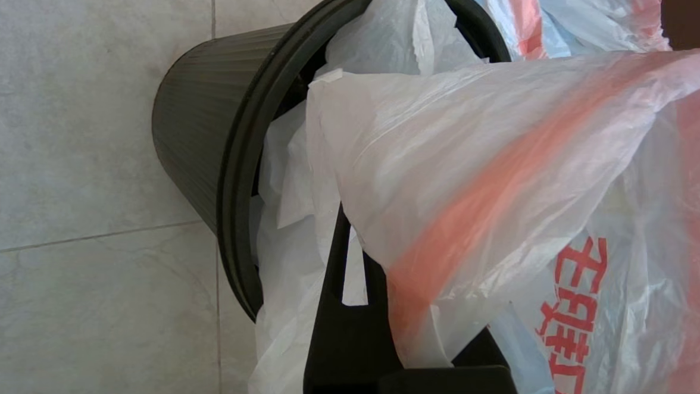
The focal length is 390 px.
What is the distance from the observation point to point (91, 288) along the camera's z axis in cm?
38.8

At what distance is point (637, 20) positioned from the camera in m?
0.363

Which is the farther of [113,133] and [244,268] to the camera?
[113,133]

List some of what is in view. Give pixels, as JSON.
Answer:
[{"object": "bin", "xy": [199, 135]}]

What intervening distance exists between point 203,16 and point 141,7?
0.186ft

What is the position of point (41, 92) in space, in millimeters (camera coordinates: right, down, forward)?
(-264, -89, 326)

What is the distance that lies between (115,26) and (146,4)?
3.6 cm

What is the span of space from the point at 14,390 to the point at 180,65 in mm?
357

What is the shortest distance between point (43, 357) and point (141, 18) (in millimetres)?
347

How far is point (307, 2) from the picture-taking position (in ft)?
1.521

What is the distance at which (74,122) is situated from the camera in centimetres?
34.5

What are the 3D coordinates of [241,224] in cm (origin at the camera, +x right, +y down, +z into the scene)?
(-5.3, 1.3, 18.7)

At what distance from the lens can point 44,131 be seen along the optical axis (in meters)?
0.334

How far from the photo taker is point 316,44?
179 mm

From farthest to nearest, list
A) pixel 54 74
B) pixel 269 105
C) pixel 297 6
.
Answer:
1. pixel 297 6
2. pixel 54 74
3. pixel 269 105

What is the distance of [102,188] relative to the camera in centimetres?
37.2

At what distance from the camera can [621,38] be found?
376 millimetres

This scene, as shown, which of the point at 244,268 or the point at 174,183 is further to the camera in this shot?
the point at 174,183
